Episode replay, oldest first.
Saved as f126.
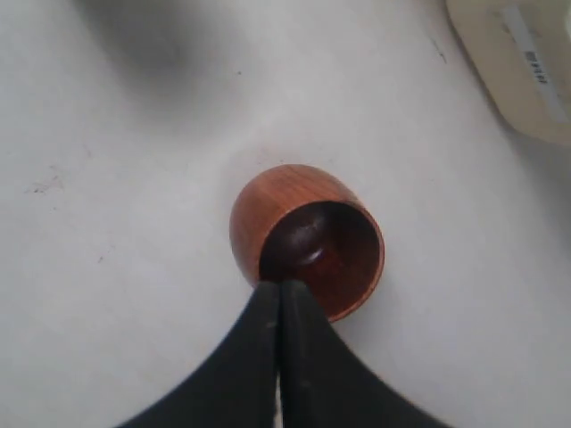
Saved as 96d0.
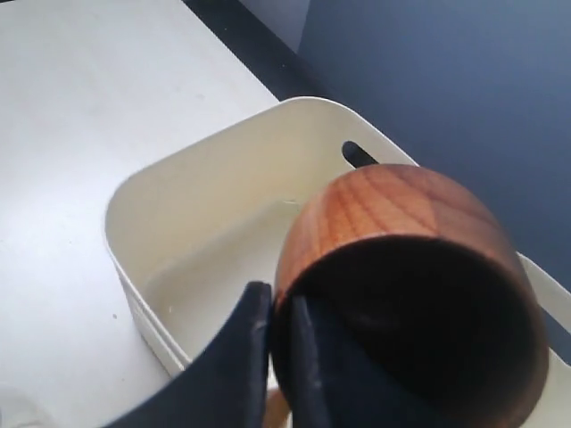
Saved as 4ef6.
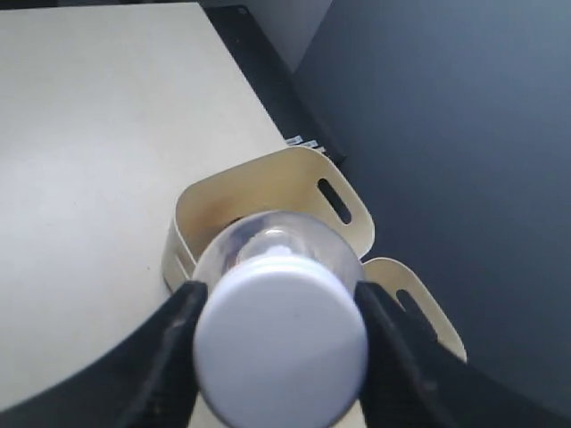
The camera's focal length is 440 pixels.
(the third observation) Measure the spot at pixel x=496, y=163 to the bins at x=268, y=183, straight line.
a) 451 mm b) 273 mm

a

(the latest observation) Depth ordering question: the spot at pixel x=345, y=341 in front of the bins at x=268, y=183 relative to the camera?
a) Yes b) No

a

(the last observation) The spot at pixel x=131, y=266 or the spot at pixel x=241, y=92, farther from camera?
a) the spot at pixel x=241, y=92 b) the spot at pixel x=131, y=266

a

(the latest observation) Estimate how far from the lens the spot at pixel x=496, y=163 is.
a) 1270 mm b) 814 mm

b

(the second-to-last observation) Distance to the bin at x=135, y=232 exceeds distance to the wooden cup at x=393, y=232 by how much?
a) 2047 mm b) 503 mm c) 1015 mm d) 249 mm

d

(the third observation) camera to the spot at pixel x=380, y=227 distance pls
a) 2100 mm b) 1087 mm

b

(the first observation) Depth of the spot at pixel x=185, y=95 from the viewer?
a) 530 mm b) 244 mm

b

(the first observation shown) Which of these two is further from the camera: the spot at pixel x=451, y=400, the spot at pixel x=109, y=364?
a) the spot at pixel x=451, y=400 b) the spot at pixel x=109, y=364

a

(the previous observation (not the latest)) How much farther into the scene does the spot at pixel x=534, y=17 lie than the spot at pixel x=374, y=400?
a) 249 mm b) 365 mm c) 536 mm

c

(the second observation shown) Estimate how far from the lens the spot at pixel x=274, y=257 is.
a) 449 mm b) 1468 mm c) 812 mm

a

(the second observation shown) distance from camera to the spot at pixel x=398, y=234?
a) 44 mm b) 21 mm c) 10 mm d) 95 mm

d

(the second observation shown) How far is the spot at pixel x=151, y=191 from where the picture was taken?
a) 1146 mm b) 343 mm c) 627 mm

b

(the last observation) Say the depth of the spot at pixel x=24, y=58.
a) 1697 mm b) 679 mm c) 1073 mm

b

